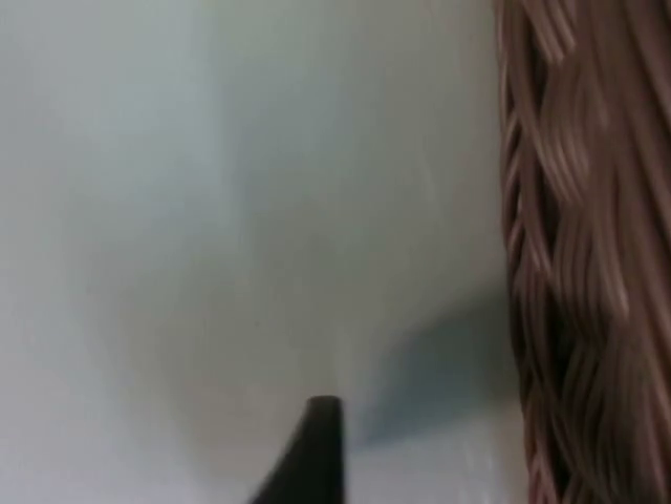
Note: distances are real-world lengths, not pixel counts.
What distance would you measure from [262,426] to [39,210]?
5.8cm

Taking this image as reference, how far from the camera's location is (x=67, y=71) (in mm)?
114

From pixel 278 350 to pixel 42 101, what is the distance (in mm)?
62

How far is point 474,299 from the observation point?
0.456 feet

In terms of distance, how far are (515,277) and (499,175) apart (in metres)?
0.02

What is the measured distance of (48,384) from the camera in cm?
11.6

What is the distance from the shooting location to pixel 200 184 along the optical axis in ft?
0.40

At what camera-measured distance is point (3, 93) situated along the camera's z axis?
4.38 inches

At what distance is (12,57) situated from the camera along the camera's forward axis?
0.365ft

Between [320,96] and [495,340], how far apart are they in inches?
2.52

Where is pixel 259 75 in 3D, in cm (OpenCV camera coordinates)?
(-1.5, -3.6, 12.3)

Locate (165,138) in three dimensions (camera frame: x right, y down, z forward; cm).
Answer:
(-3.2, -2.3, 11.9)

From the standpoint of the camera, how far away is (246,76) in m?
0.12

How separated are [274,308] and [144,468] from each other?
0.126 ft

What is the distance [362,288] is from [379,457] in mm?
36

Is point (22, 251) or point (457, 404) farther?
point (457, 404)

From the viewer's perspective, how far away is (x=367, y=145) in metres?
0.13

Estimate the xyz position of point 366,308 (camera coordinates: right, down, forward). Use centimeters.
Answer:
(0.5, 0.9, 13.2)

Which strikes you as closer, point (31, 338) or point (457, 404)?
point (31, 338)

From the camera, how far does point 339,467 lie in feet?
0.43

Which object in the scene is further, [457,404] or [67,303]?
[457,404]
